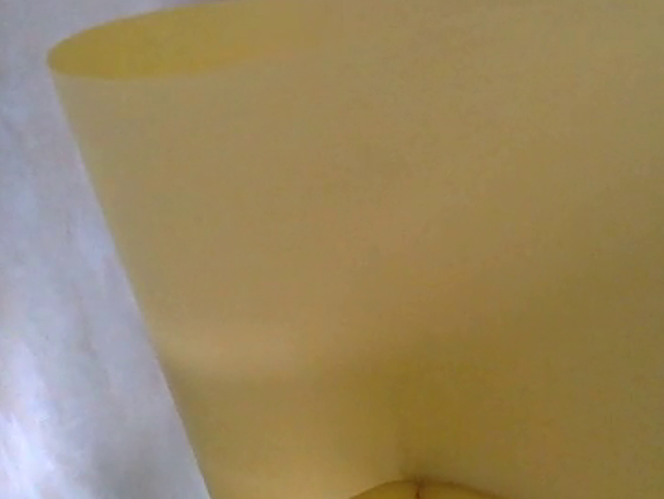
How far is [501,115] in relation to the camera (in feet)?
0.210

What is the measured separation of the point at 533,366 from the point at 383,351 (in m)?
0.019

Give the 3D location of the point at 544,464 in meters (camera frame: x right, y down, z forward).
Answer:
(0.022, 0.022, 0.074)

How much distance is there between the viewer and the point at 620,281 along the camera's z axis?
6.1 cm

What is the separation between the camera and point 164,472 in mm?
152

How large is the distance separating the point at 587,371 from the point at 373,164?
0.030 metres

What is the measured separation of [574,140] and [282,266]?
41mm

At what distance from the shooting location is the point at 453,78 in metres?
0.066

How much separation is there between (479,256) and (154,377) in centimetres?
9.1

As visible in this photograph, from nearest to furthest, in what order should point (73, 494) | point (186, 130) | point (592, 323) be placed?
1. point (592, 323)
2. point (186, 130)
3. point (73, 494)

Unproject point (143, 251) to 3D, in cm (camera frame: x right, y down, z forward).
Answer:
(-2.8, 0.0, 11.5)

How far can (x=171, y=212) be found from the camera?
0.102m

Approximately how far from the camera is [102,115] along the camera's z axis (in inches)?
4.38

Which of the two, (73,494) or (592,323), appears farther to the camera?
(73,494)

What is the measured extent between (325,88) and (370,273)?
0.020 m

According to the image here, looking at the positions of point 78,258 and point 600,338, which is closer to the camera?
point 600,338

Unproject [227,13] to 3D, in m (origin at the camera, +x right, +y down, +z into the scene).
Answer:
(-0.014, -0.031, 0.098)

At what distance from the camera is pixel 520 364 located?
0.234 feet

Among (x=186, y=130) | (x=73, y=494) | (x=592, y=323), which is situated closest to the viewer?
(x=592, y=323)

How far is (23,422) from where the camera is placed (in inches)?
8.42

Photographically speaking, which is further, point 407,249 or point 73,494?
point 73,494

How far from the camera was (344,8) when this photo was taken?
0.081 m

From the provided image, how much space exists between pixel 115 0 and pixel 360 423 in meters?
0.079
